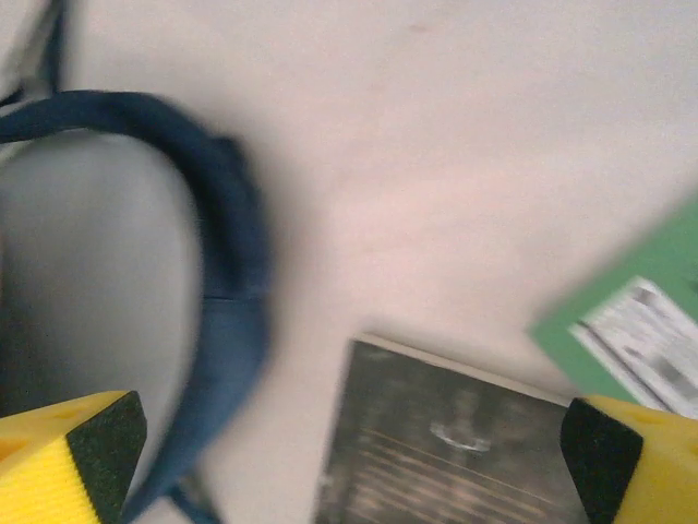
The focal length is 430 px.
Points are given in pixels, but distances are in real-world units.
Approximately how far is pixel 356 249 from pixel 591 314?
13.7cm

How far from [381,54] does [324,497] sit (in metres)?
0.28

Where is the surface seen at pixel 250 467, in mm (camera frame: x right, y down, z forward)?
(-70, 153, 313)

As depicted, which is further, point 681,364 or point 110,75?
point 110,75

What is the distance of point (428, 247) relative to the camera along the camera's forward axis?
0.841ft

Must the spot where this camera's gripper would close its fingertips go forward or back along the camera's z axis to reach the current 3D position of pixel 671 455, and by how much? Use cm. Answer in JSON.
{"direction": "back", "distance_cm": 2.9}

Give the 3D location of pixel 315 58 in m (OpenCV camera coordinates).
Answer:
(-0.020, -0.135, 0.284)

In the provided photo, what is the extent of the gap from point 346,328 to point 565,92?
185 mm

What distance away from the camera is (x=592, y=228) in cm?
22.0

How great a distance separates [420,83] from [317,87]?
70mm

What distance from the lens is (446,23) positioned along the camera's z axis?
0.817 ft

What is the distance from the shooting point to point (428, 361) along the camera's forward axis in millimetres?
243

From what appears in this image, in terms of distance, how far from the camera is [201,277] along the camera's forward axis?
0.24 metres

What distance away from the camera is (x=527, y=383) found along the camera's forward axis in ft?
0.77

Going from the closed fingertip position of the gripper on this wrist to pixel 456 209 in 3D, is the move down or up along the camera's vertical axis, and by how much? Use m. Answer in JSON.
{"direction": "up", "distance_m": 0.064}

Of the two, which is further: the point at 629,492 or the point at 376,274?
the point at 376,274

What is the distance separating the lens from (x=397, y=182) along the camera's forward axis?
263 millimetres

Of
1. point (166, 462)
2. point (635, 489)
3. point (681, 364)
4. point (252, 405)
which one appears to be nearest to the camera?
point (635, 489)

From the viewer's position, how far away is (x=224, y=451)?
32.2 cm

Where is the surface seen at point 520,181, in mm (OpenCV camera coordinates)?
(96, -43, 234)

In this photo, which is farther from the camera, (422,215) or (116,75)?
(116,75)

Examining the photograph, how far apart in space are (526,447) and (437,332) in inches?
2.97

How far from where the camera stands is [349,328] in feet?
0.91

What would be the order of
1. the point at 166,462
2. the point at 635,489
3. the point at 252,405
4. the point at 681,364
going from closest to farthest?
the point at 635,489
the point at 681,364
the point at 166,462
the point at 252,405

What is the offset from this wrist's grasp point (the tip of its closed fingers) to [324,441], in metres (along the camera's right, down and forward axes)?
(-0.016, 0.088, 0.194)

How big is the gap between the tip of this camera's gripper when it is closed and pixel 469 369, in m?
0.16

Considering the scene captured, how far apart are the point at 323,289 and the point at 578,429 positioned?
0.21m
